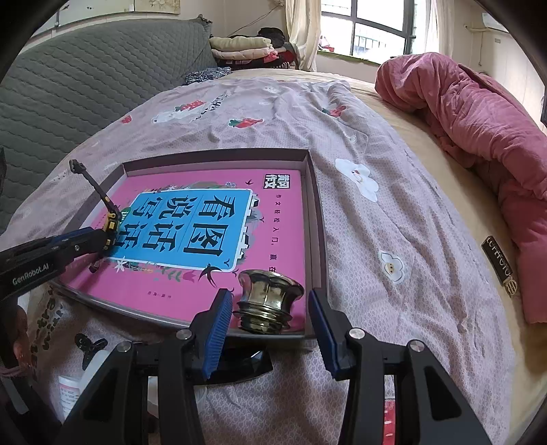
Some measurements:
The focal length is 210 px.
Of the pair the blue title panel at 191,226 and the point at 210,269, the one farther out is the blue title panel at 191,226.
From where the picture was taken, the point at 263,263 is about 0.174 m away.
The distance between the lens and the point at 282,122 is 0.390 m.
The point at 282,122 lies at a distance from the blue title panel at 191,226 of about 0.313 m.
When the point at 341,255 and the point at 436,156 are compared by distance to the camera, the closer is the point at 341,255.
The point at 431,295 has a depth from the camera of 0.153 m.
